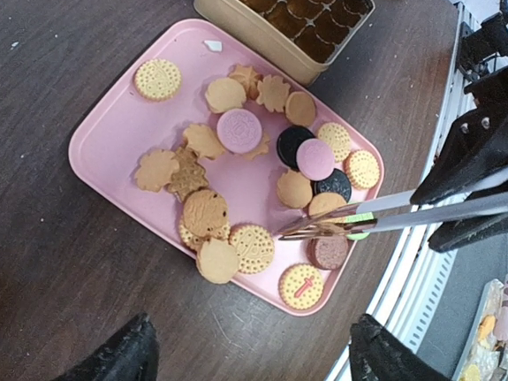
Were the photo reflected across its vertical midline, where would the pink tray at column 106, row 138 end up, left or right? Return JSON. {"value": "right"}
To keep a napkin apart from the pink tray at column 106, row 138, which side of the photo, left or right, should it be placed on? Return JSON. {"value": "right"}
